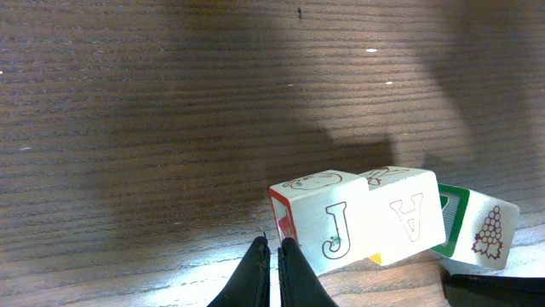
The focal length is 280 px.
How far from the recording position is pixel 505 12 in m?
0.152

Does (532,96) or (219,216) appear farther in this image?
(532,96)

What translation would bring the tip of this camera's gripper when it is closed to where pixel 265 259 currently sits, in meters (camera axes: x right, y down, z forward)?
(-0.002, -0.004, -0.018)

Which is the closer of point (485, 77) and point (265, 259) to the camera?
point (265, 259)

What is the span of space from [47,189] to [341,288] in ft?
0.425

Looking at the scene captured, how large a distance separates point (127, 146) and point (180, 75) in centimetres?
3.4

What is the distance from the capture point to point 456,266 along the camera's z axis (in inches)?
5.96

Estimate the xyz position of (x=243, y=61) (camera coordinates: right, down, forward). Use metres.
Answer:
(-0.013, -0.038, 0.115)

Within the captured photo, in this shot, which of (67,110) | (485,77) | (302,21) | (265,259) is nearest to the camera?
(265,259)

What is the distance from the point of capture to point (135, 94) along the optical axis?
0.344 feet

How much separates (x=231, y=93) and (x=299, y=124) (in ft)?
0.106

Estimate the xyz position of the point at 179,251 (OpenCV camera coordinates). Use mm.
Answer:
(-39, 39, 112)

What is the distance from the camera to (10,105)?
94mm

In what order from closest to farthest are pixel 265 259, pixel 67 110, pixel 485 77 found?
pixel 265 259 < pixel 67 110 < pixel 485 77

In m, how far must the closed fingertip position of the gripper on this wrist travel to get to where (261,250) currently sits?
0.015

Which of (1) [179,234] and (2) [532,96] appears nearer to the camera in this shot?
(1) [179,234]

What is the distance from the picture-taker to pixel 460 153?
0.148 metres

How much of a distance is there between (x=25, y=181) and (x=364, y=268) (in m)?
0.145

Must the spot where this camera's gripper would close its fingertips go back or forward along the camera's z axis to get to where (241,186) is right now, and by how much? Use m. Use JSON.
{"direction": "forward", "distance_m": 0.022}

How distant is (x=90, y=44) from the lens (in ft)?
0.328

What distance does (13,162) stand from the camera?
9.5 centimetres

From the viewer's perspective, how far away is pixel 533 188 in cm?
16.4

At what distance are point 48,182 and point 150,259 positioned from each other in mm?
46

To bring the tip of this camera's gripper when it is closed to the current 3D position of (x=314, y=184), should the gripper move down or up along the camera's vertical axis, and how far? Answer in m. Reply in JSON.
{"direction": "up", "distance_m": 0.022}

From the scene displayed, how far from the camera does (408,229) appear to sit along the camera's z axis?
10.4 centimetres

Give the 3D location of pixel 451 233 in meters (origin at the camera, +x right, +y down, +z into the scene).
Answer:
(0.074, 0.033, 0.114)

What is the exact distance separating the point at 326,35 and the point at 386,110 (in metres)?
0.046
